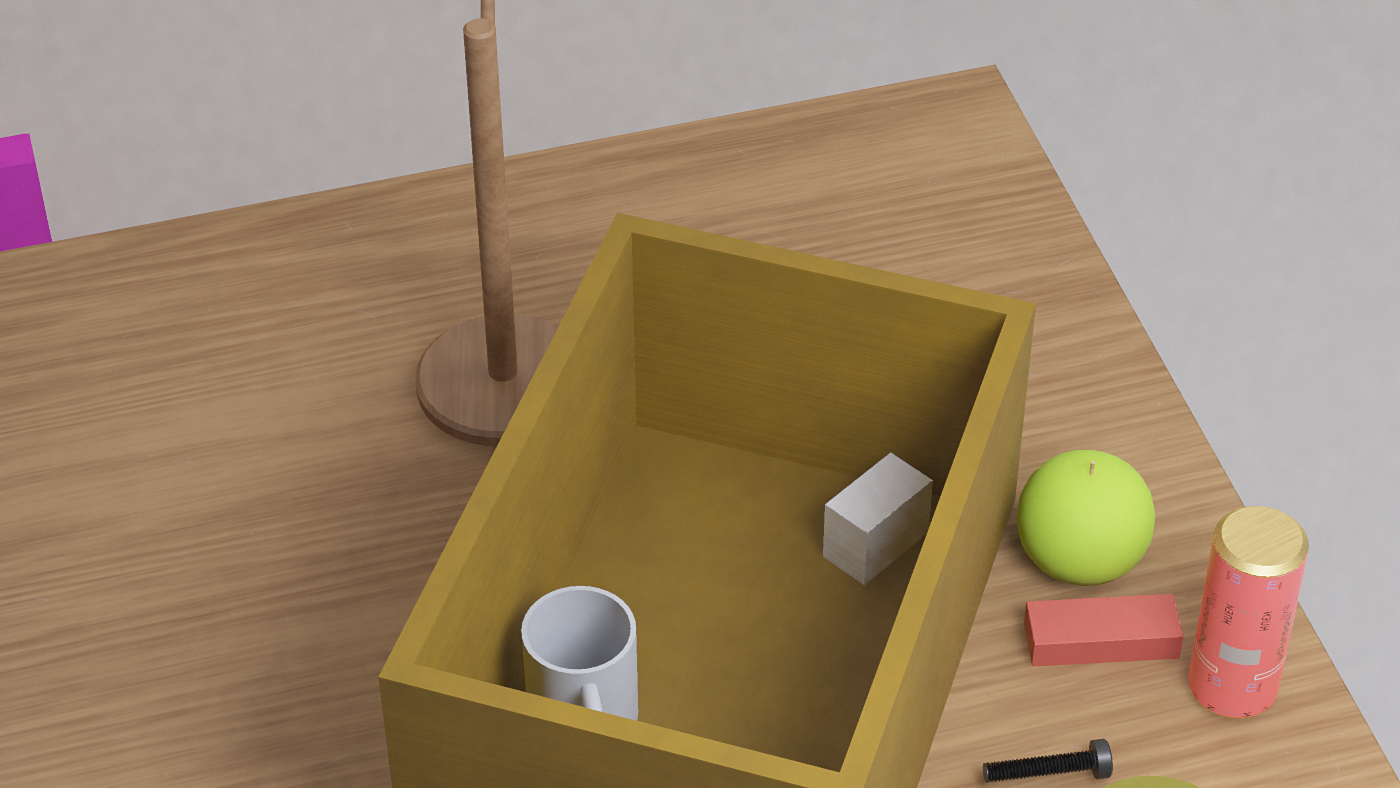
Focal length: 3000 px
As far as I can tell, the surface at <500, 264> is 6.1 ft from the camera.
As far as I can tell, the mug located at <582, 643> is 5.8 ft from the camera.
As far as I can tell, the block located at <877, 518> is 5.9 ft from the camera.
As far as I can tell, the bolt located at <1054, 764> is 5.6 ft from the camera.
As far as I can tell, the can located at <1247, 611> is 5.5 ft from the camera.
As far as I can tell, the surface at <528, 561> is 5.7 ft from the camera.
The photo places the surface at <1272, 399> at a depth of 10.0 ft.
